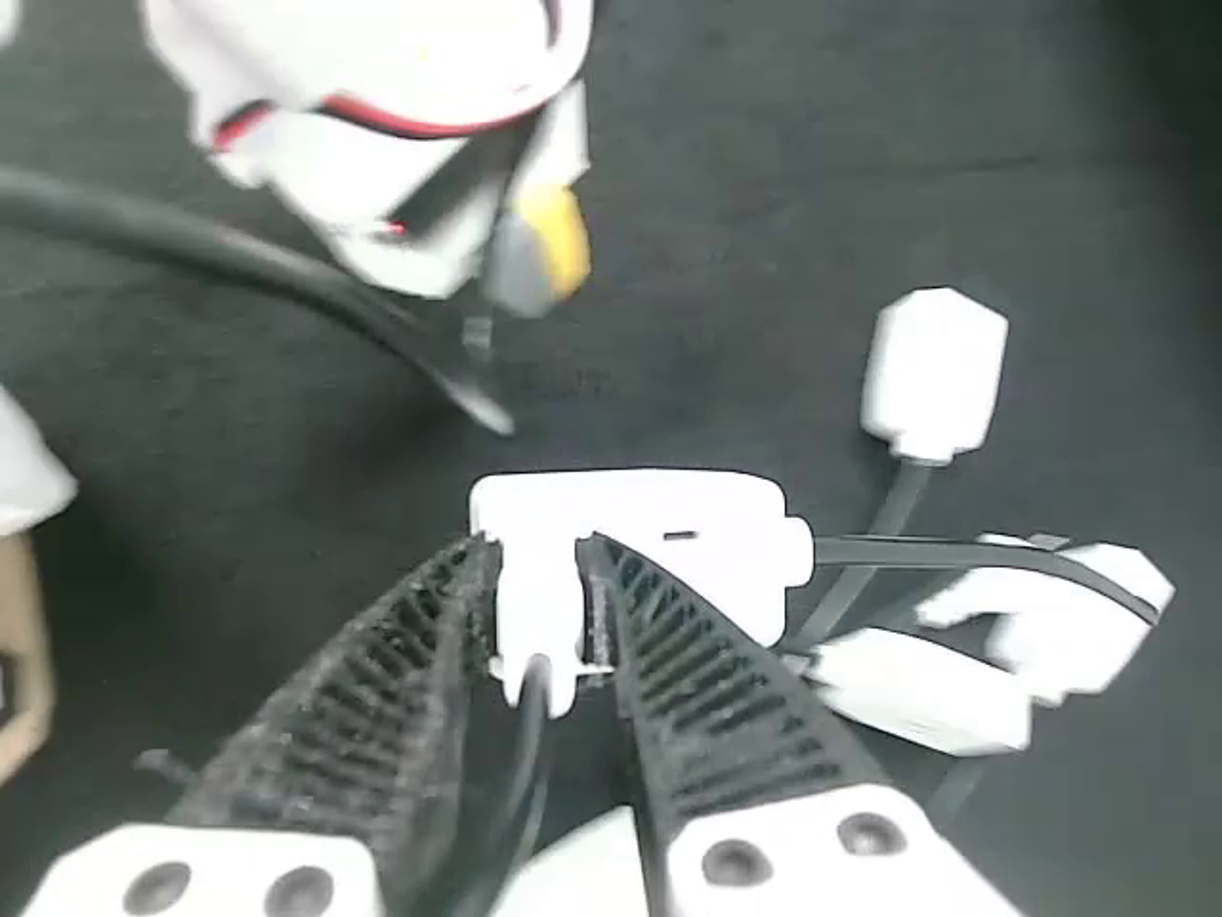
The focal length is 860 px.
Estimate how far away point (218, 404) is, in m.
0.226
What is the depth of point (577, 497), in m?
0.136
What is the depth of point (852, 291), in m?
0.300
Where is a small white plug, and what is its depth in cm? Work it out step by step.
Position in the image: (905, 686)
Edges: (820, 654), (1030, 732)
Span in the image = √((1030 − 820)² + (732 − 654)²) = 224 px
Actual span ≈ 6.2 cm
Depth = focal length × actual span / span in the image = 860 × 6.2 / 224 = 23.8 cm
